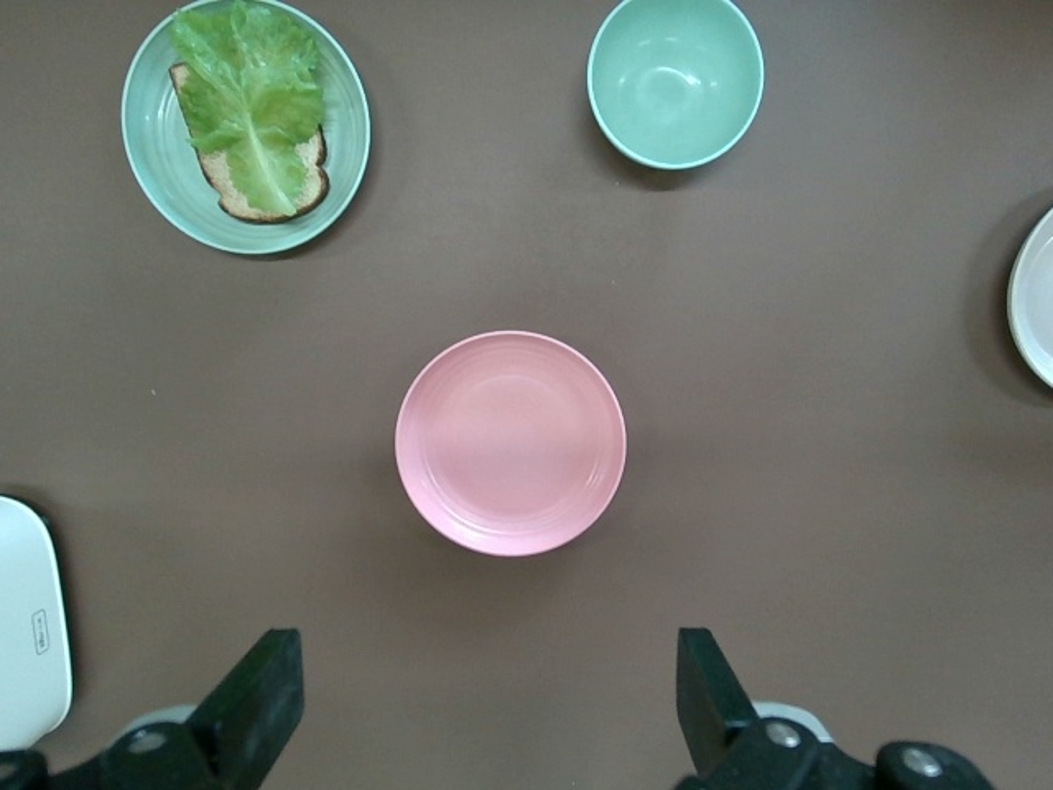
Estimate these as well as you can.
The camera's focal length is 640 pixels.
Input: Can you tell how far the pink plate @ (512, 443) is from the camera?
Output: Looks like 22 in.
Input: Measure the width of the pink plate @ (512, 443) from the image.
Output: My estimate is 8 in.
